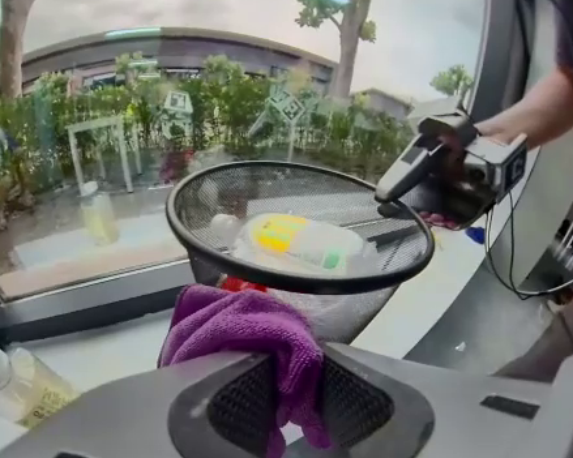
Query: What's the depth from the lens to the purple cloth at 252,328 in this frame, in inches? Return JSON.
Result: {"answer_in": 3.4}
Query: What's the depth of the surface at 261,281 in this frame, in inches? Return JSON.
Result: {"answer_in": 4.0}
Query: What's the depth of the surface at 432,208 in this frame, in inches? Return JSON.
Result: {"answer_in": 7.6}
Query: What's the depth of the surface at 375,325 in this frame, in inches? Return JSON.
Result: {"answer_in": 13.1}
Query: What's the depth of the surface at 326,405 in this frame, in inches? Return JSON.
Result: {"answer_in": 3.0}
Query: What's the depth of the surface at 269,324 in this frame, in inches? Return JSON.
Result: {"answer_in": 3.5}
